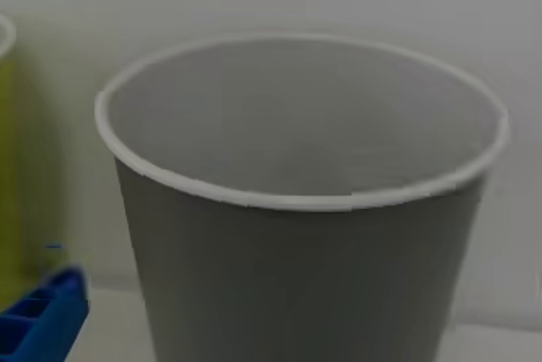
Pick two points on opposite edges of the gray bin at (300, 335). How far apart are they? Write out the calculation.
True size ≈ 17.3 cm
Edge pixels: (127, 222), (445, 324)
Size in the image = √((445 − 127)² + (324 − 222)²) = 334 px
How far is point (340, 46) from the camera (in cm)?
42.1
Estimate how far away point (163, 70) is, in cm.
37.4
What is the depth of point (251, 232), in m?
0.249
